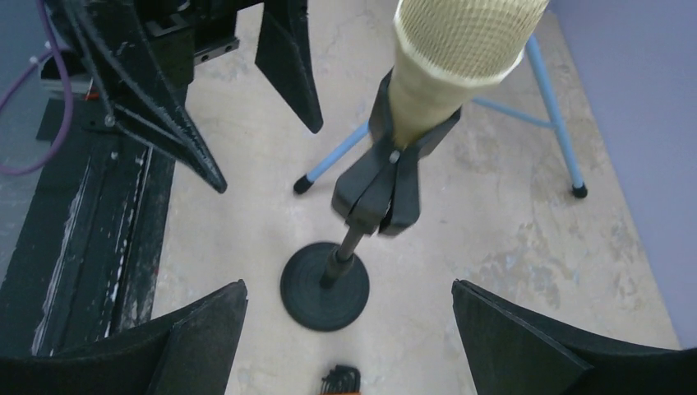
Prompt: To put the cream microphone at the image centre by turning the camera, should the camera turn right or left?
Response: Right

Prompt: Would the cream microphone have to move rightward in the picture to reach its centre?
Response: No

